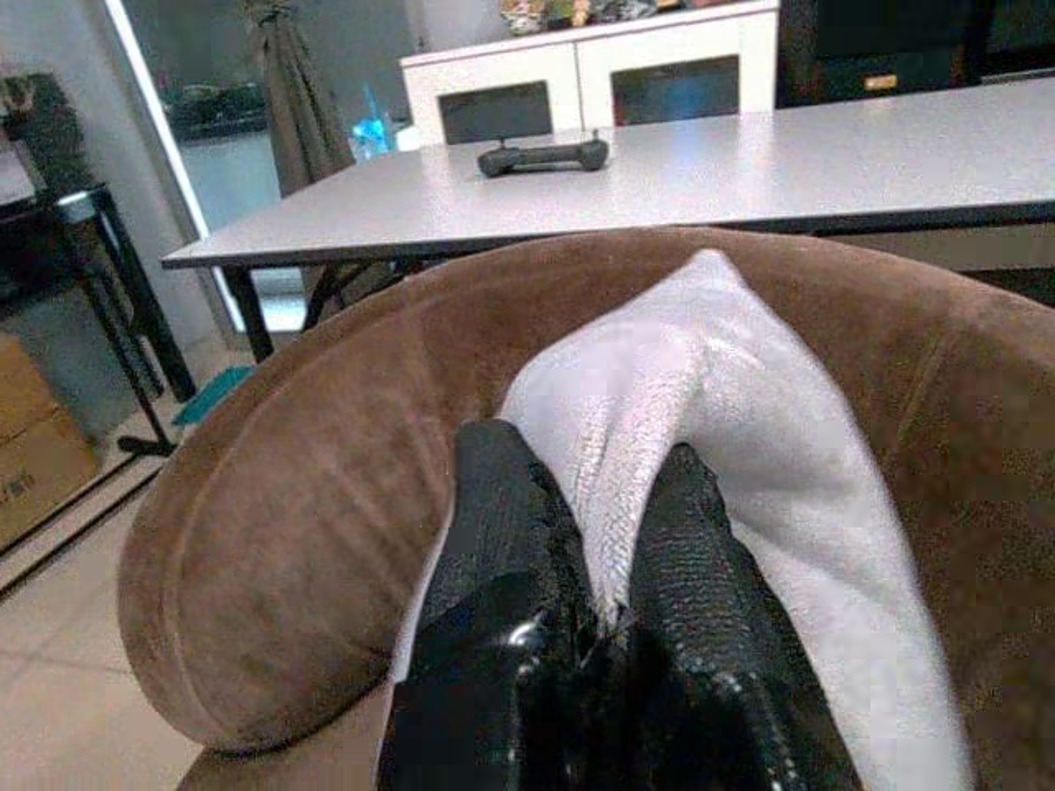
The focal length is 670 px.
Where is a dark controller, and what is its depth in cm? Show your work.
Pixel: (541, 157)
Endpoints: (477, 161), (608, 152)
Size in pixels = sqrt((608 - 477)^2 + (161 - 152)^2) = 131 px
True size ≈ 20.4 cm
Depth = focal length * true size / size in pixels = 670 * 20.4 / 131 = 104.3 cm
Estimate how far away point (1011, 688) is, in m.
0.43
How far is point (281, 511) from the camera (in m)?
0.59
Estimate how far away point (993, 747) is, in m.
0.44
